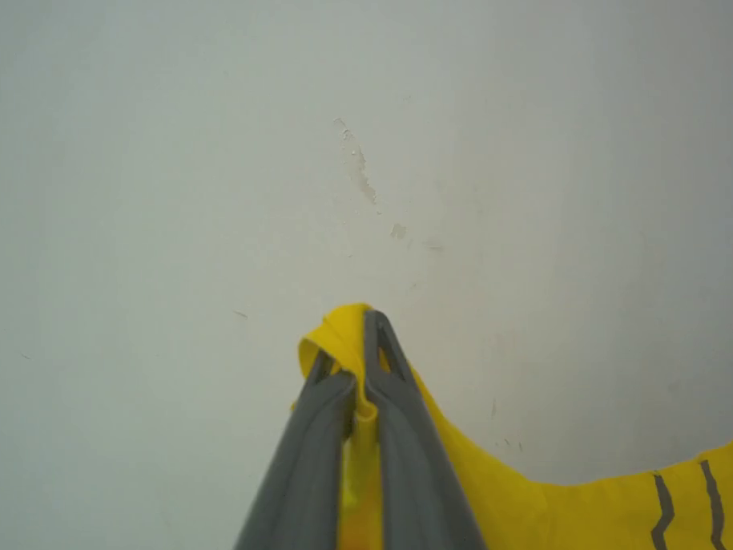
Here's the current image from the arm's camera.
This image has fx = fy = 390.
Operator: i need the depth for the spot at pixel x=388, y=141
No need to be exact.
Robot: 40 cm
Operator: Measure how far the spot at pixel x=513, y=337 and the spot at pixel x=248, y=211 are from each other. No need to be exact.
Robot: 32 cm
Operator: What's the distance to the spot at pixel x=590, y=373 from the camera position? No need to be exact.
Robot: 49 cm
Operator: Is the spot at pixel x=151, y=333 at less than 50 cm from the camera?
Robot: Yes
Operator: Estimate depth: the spot at pixel x=305, y=102. No need to be exact.
Robot: 38 cm
Operator: Distance from camera: which is greater, the spot at pixel x=254, y=128 or the spot at pixel x=513, y=337?
Robot: The spot at pixel x=513, y=337
Operator: Based on this photo, what's the distance between the spot at pixel x=151, y=333 and the spot at pixel x=590, y=373? No need to be exact.
Robot: 49 cm
Operator: Depth of the spot at pixel x=248, y=211 from the viewer? No need to be exact.
Robot: 37 cm
